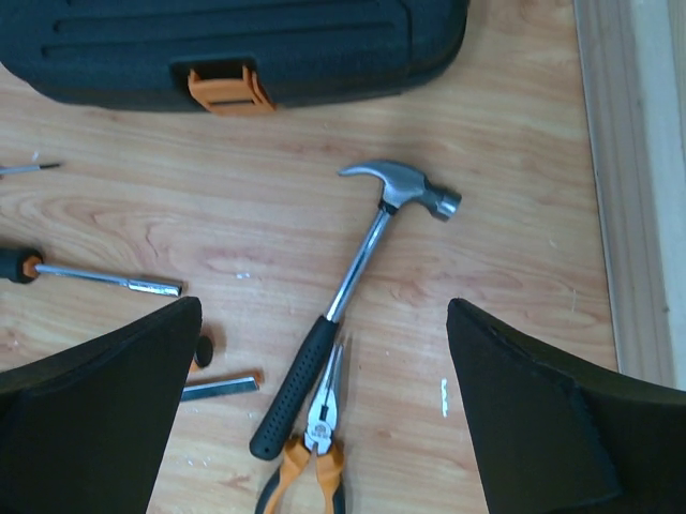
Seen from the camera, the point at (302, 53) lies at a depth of 19.6 cm.
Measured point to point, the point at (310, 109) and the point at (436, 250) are 12.0 cm apart.
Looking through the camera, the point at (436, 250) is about 26.6 cm away.
